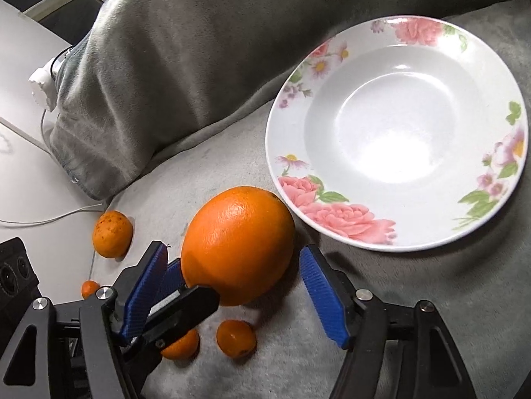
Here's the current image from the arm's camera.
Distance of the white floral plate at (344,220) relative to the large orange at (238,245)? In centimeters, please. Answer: 5.3
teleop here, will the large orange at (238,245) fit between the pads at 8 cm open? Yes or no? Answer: Yes.
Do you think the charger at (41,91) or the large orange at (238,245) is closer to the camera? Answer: large orange
